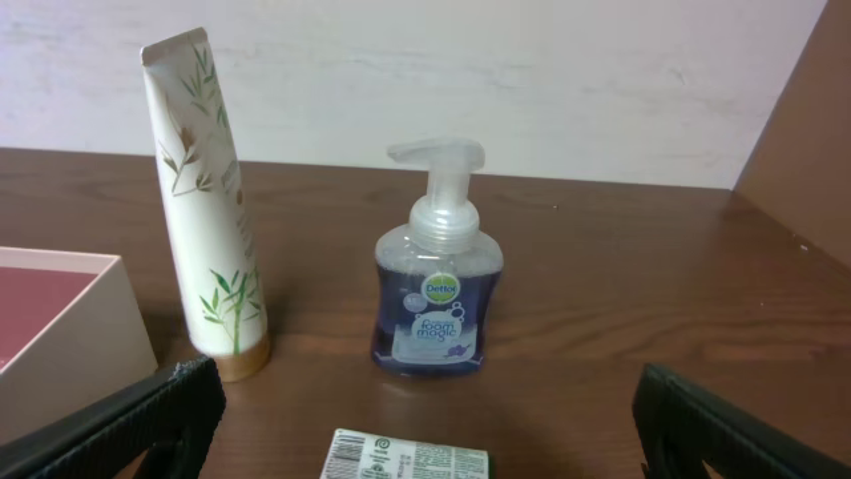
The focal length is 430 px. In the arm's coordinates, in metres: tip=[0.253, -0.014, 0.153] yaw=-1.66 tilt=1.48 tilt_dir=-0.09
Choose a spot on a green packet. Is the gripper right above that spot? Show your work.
Green packet: at (367, 457)
Spot straight below the gripper: below the picture
Error right in the picture ≈ -0.023 m
Error up in the picture ≈ 0.073 m
Picture right, in the arm's axes = (cos(yaw), sin(yaw)) = (cos(-1.66), sin(-1.66)) = (-0.089, -0.996)
Picture up, in the arm's axes = (-sin(yaw), cos(yaw)) = (0.996, -0.089)
Move = error right × picture right + error up × picture up = -0.023 × (-0.089, -0.996) + 0.073 × (0.996, -0.089) = (0.075, 0.016) m
New position = tip + move = (0.253, -0.014) + (0.075, 0.016) = (0.328, 0.002) m
Length of the move = √(0.075² + 0.016²) = 0.077 m
Lined up (within 0.02 m)? 0.077 ≥ 0.02, so no
